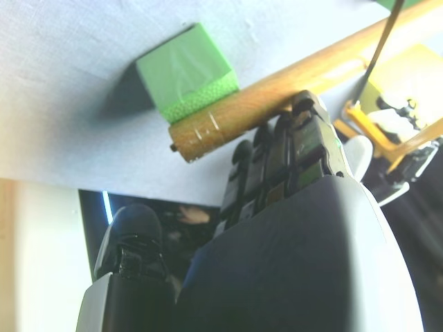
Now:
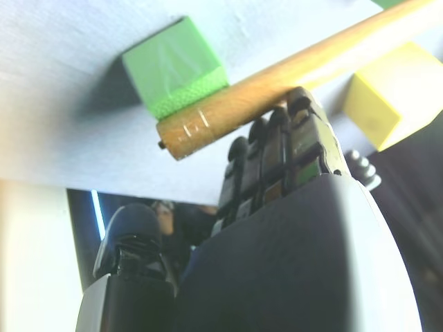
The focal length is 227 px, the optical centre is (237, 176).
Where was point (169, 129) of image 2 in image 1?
[181, 133]
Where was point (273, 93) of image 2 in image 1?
[281, 96]
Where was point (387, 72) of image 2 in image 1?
[398, 74]
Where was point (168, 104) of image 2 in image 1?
[180, 108]
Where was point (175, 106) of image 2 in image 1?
[187, 110]
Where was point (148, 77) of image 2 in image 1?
[161, 82]
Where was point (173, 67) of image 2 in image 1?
[185, 72]
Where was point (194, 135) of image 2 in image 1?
[204, 138]
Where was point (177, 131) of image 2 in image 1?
[188, 134]
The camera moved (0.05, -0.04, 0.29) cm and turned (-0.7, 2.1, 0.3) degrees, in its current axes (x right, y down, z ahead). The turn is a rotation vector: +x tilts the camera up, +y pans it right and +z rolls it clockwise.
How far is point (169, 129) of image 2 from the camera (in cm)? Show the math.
Same point in image 1: (181, 133)
Lens distortion: small
Without the rotation = (181, 133) rotated by (0.7, -2.1, -0.3) degrees = (172, 130)
Disparity in x = 172 - 169 = 3 px, too small to triangulate
Estimated depth ~ 14.5 cm
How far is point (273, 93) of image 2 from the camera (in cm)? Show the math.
Same point in image 1: (281, 96)
Lens distortion: small
Without the rotation = (281, 96) rotated by (0.7, -2.1, -0.3) degrees = (272, 93)
Disparity in x = 272 - 273 = -1 px, too small to triangulate
Estimated depth ~ 14.4 cm
